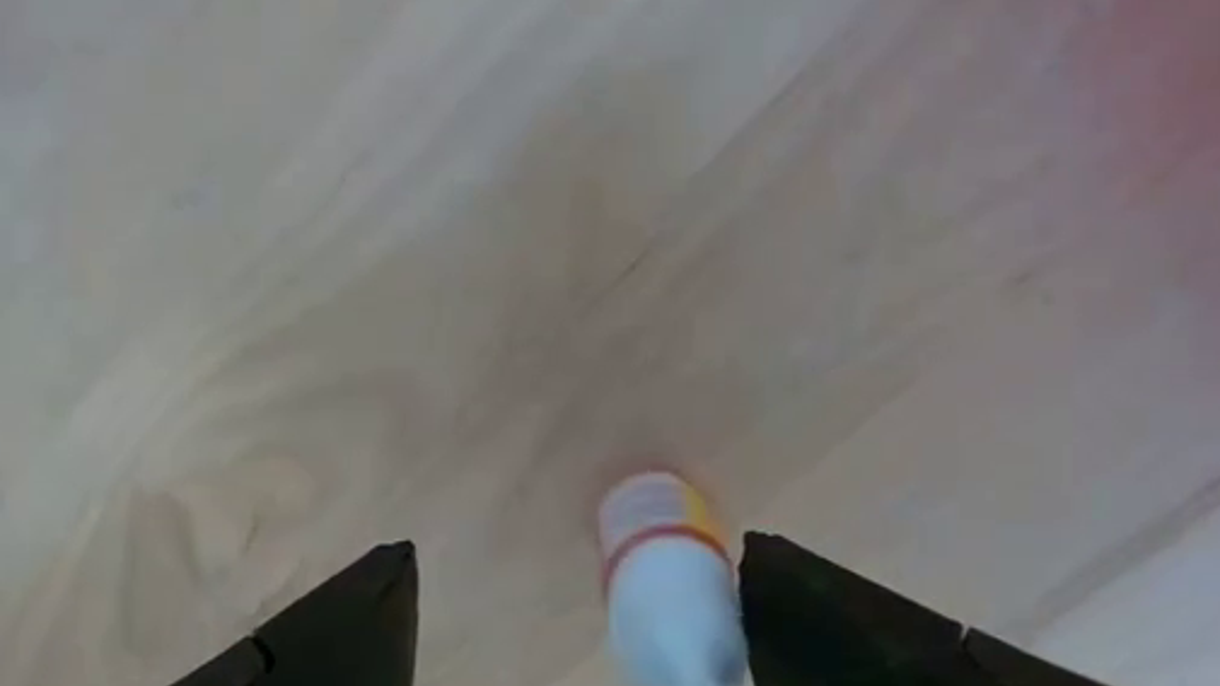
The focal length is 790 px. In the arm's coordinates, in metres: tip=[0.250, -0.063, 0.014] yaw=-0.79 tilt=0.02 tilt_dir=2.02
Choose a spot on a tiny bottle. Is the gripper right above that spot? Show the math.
Tiny bottle: pixel (667, 571)
Where the gripper would land: (564, 498)
Error right in the picture ≈ 0.011 m
Error up in the picture ≈ 0.003 m
Picture right, in the arm's axes = (cos(yaw), sin(yaw)) = (cos(-0.79), sin(-0.79)) = (0.704, -0.710)
Picture up, in the arm's axes = (-sin(yaw), cos(yaw)) = (0.710, 0.704)
Move = error right × picture right + error up × picture up = 0.011 × (0.704, -0.710) + 0.003 × (0.710, 0.704) = (0.010, -0.006) m
New position = tip + move = (0.250, -0.063) + (0.010, -0.006) = (0.260, -0.069) m
Length of the move = √(0.010² + (-0.006)²) = 0.012 m
Lined up (within 0.02 m)? 0.012 < 0.02, so yes
